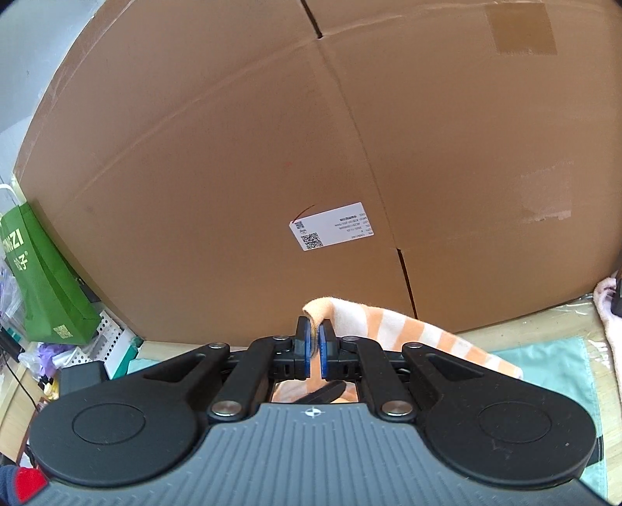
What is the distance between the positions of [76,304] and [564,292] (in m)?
0.890

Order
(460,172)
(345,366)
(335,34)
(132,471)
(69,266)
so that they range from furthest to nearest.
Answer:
(69,266) → (460,172) → (335,34) → (345,366) → (132,471)

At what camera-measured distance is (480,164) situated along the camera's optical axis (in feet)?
0.721

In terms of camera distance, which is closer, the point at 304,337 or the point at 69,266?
the point at 304,337

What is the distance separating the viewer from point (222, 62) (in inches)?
7.69

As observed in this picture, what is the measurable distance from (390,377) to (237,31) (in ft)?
0.831

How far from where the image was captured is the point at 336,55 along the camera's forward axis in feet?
0.604

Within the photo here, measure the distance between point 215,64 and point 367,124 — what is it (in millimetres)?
141

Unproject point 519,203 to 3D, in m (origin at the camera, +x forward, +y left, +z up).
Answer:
(0.234, -0.201, 0.054)

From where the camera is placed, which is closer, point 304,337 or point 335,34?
point 304,337

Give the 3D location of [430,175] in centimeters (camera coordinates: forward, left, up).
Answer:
(23.8, -10.1, 7.3)

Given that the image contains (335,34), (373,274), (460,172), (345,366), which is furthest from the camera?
(373,274)

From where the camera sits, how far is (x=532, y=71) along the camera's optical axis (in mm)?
151

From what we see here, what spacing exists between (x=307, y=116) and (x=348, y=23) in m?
0.088

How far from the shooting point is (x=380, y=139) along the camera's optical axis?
8.88 inches

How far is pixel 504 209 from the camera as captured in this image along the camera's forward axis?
243 mm

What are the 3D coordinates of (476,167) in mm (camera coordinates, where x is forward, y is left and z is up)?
(223, -143, 81)

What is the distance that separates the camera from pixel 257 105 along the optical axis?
220 millimetres

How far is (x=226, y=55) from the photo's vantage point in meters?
0.191

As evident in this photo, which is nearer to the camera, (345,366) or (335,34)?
(345,366)

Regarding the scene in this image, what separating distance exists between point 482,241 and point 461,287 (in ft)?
0.231

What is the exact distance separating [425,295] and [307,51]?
291 mm

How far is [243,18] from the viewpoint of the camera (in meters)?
0.169
